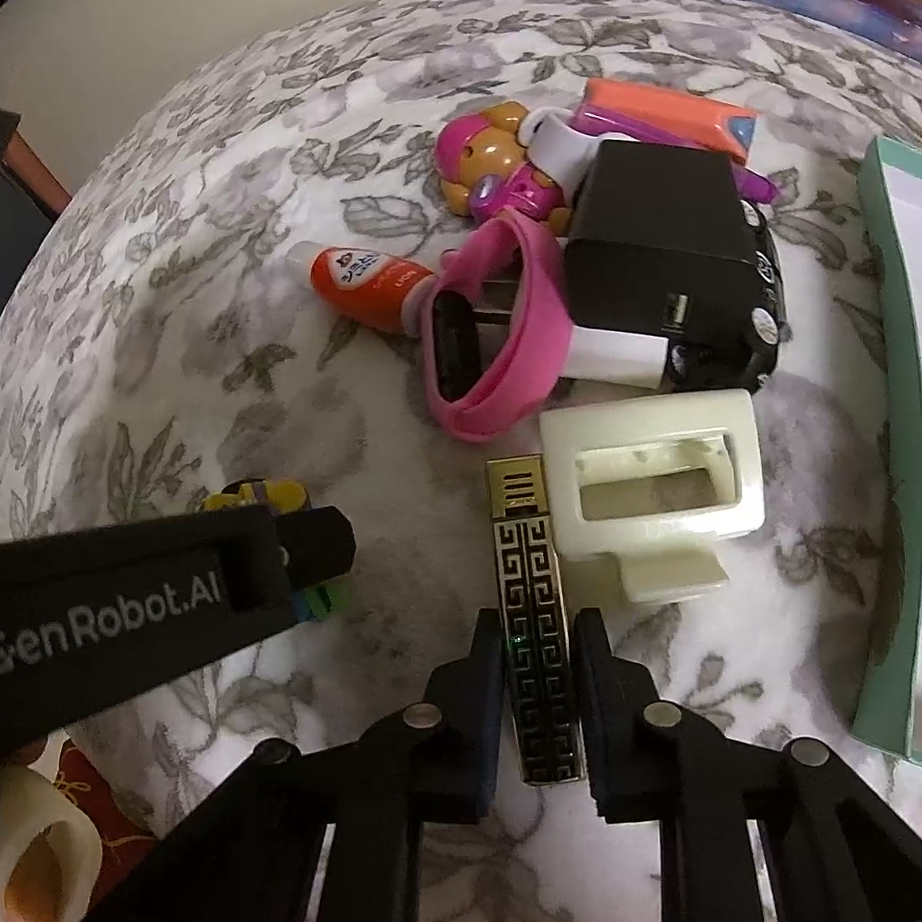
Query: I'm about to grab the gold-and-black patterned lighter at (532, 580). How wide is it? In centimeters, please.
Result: 1.5 cm
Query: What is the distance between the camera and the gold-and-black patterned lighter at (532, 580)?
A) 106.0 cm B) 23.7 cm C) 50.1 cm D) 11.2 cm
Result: D
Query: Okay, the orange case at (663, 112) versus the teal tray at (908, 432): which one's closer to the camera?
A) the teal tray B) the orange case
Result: A
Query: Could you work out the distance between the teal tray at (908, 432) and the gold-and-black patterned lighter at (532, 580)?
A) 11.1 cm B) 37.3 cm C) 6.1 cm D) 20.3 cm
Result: A
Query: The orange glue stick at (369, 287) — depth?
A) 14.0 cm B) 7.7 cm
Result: A
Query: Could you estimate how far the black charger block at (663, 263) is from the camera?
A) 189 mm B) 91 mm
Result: B
